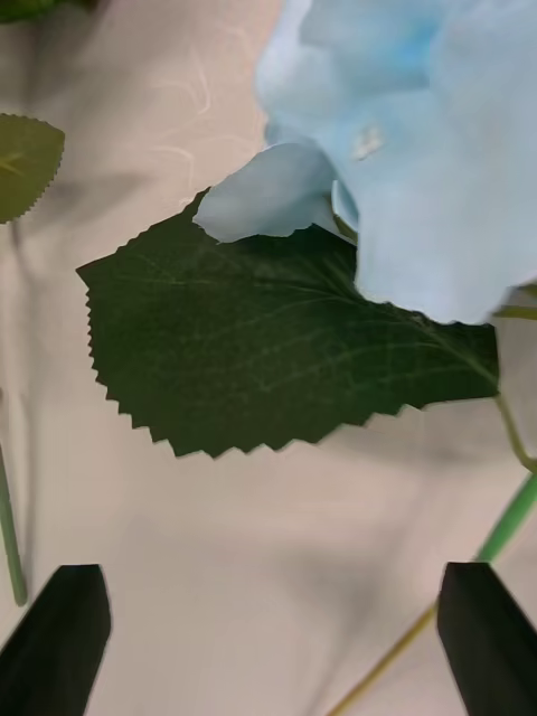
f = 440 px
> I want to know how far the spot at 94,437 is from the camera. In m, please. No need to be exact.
0.18
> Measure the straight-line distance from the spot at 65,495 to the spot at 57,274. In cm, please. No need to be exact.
10
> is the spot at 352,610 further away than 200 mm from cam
No.
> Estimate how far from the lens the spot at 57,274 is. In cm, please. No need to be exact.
17
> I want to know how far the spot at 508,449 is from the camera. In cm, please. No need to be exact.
12
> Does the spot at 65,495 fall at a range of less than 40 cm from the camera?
Yes.
